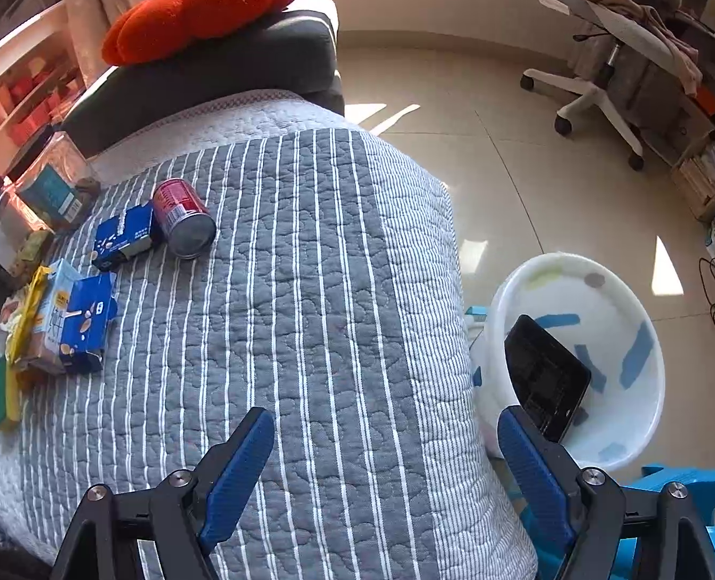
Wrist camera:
1. Could you work out the distance between pixel x=427, y=485 and pixel x=392, y=456 (metres)?
0.03
2. Tell me how far it is between pixel x=236, y=117 and pixel x=614, y=169. Report lengths in metres.
1.10
3. Range to pixel x=422, y=555 (metres)?
0.17
